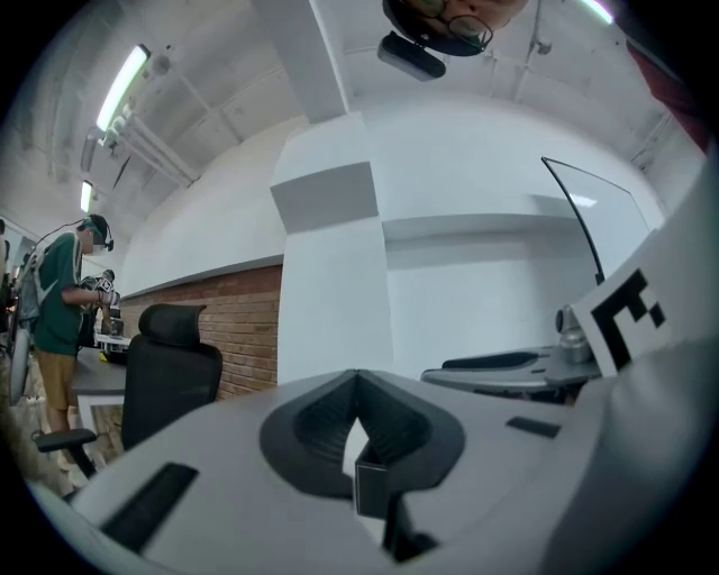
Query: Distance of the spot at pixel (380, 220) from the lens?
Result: 61.9 cm
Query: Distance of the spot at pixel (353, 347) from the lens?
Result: 50.4 cm
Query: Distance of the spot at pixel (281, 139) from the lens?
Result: 112.2 cm
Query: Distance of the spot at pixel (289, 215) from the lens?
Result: 64.6 cm
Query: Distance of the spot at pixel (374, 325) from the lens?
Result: 50.9 cm
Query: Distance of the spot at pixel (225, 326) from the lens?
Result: 87.2 cm
